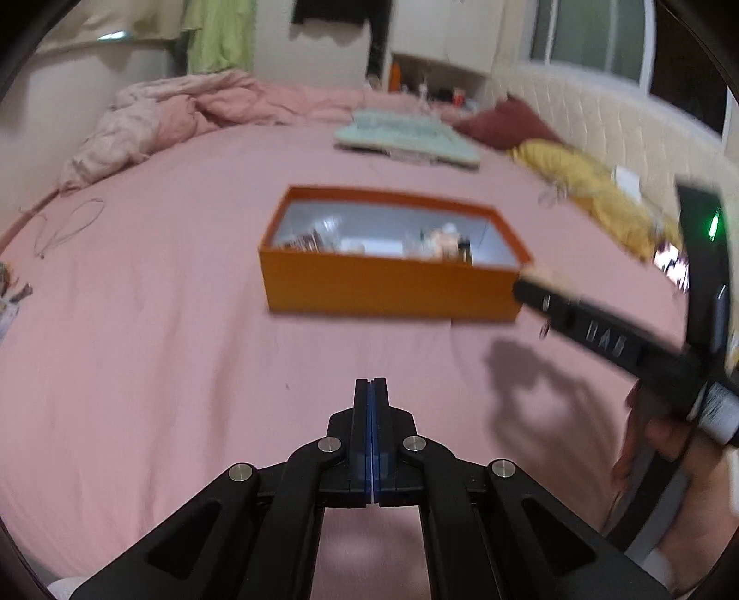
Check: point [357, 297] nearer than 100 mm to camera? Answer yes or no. no
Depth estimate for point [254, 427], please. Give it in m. Looks like 0.167 m.
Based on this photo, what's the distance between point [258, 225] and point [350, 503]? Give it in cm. About 34.6 cm.
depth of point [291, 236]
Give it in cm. 27.7 cm.
